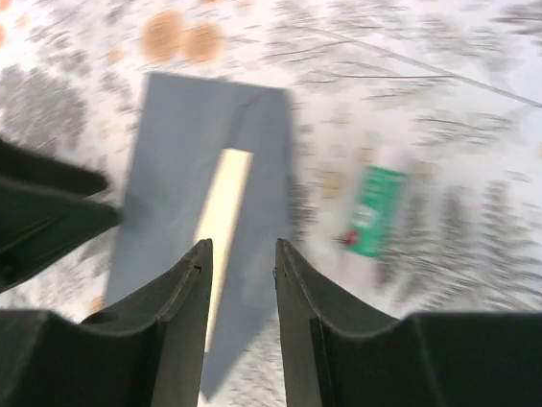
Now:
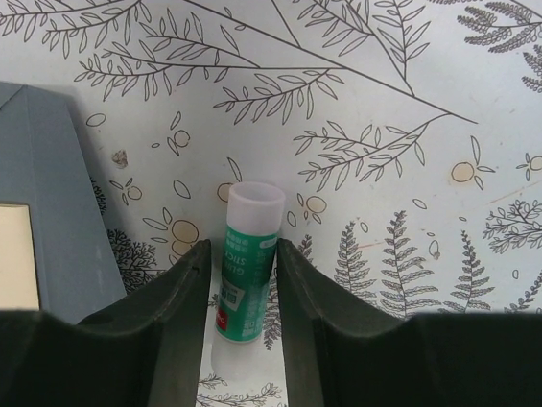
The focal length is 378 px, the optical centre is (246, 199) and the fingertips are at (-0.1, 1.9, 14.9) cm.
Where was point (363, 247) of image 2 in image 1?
[465, 208]
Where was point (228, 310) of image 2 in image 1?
[359, 228]
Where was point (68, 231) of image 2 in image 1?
[267, 171]
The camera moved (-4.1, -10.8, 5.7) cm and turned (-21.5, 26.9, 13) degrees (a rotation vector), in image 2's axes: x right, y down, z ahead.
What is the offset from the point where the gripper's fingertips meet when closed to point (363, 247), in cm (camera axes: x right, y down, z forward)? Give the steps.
Same point in image 1: (465, 208)
Lens distortion: small
Corrected for the turn = (465, 208) rotated by (21.5, -26.9, -13) degrees = (256, 40)
Shift in y = 40 - 247 = -207 px
Pixels from centre = 40 - 199 = -159 px
Depth = (focal length * move down - pixels from centre * move ahead) / shift = (378 * (-10.8) - (-159) * 5.7) / (-207) = (-4082.4 - (-906.3)) / (-207) = -3176.1 / (-207) = 15.3 cm
Right of the camera = (x - centre x) * depth / focal length = (363 - 246) * 15.3 / 378 = 4.7 cm
Down from the camera = (y - centre y) * depth / focal length = (247 - 199) * 15.3 / 378 = 1.9 cm
From the fingertips = (right, down, depth) - fingertips = (4.7, 1.9, 15.3) - (-0.1, 1.9, 14.9) = (4.8, 0.0, 0.4) cm
Would the fingertips close on that exact spot? maybe
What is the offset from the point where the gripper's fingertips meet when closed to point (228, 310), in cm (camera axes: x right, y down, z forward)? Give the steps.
Same point in image 1: (359, 228)
Lens distortion: small
Corrected for the turn = (359, 228) rotated by (21.5, -26.9, -13) degrees = (165, 76)
Shift in y = 76 - 310 = -234 px
Pixels from centre = 76 - 199 = -123 px
Depth = (focal length * move down - pixels from centre * move ahead) / shift = (378 * (-10.8) - (-123) * 5.7) / (-234) = (-4082.4 - (-701.1)) / (-234) = -3381.3 / (-234) = 14.5 cm
Right of the camera = (x - centre x) * depth / focal length = (228 - 246) * 14.5 / 378 = -0.7 cm
Down from the camera = (y - centre y) * depth / focal length = (310 - 199) * 14.5 / 378 = 4.3 cm
From the fingertips = (right, down, depth) - fingertips = (-0.7, 4.3, 14.5) - (-0.1, 1.9, 14.9) = (-0.6, 2.4, -0.4) cm
Would the fingertips close on that exact spot? maybe
